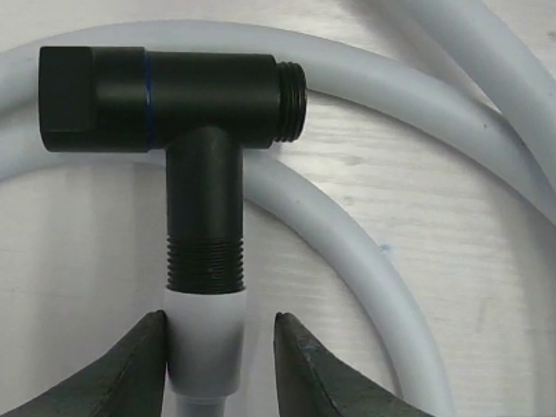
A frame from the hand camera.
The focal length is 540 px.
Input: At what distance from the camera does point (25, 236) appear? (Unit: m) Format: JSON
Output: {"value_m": 0.161}
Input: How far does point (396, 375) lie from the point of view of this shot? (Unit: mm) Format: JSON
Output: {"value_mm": 170}
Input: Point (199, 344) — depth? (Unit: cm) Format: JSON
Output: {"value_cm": 13.5}
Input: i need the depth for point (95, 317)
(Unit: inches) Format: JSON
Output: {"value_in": 6.4}
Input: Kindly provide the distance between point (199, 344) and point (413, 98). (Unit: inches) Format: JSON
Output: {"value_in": 3.5}
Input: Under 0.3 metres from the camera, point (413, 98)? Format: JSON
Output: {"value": true}
